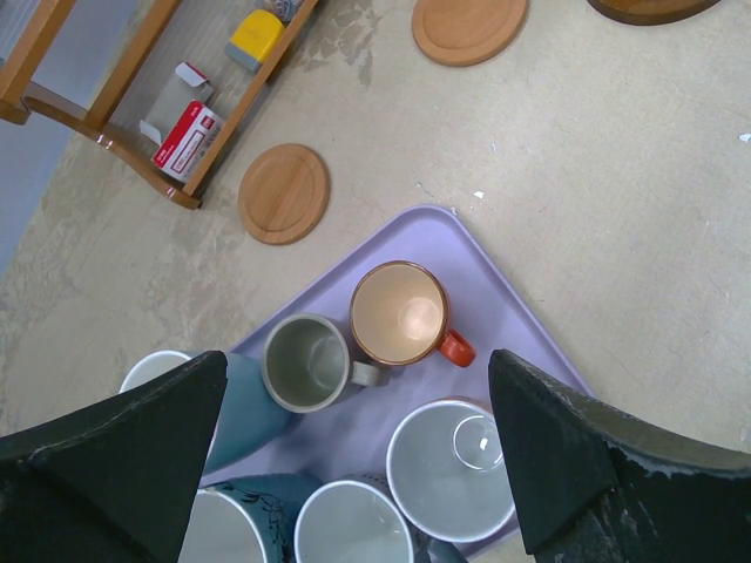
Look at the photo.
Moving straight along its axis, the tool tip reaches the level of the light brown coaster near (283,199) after 9.3 inches.
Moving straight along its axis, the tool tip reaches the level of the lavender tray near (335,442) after 2.5 inches.
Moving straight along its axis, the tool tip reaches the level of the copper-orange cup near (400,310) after 4.8 inches.
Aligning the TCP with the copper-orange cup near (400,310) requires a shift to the right.
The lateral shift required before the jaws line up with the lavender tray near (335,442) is 1.0 inches to the left.
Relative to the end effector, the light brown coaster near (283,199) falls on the left.
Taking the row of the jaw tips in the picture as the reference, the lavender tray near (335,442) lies below it.
